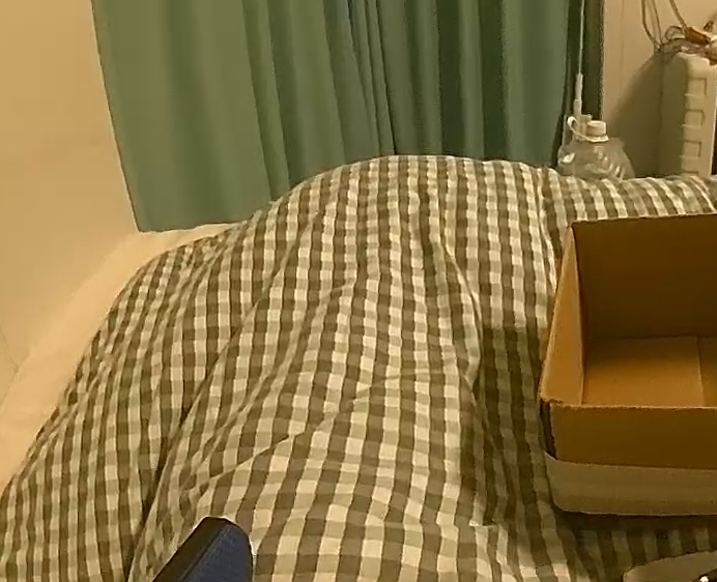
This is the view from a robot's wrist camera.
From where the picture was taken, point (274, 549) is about 26.9 cm away.
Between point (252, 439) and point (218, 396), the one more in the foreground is point (252, 439).
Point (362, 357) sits 41.4 cm from the camera.
